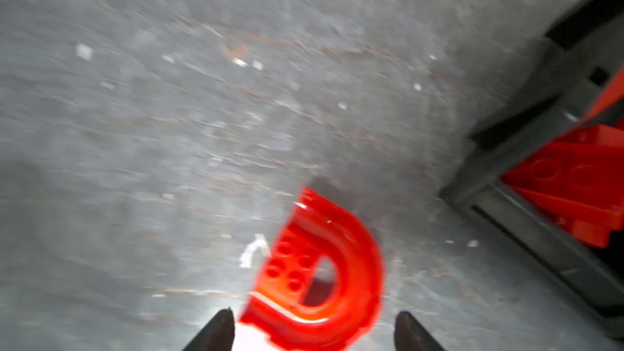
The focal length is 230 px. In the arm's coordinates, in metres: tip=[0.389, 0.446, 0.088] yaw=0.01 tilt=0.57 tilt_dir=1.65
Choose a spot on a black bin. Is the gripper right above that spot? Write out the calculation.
Black bin: at (541, 254)
Going straight down, the gripper lands at: (317, 274)
Gap right in the picture ~ 0.125 m
Gap up in the picture ~ 0.019 m
Picture right, in the arm's axes = (cos(yaw), sin(yaw)) = (cos(0.01), sin(0.01)) = (1.000, 0.010)
Picture up, in the arm's axes = (-sin(yaw), cos(yaw)) = (-0.010, 1.000)
Move = gap right * picture right + gap up * picture up = 0.125 * (1.000, 0.010) + 0.019 * (-0.010, 1.000) = (0.125, 0.020) m
Target = tip + move = (0.389, 0.446) + (0.125, 0.020) = (0.514, 0.466) m
Distance to move = sqrt(0.125**2 + 0.020**2) = 0.127 m
Lined up (within 0.02 m)? 0.127 >= 0.02, so no
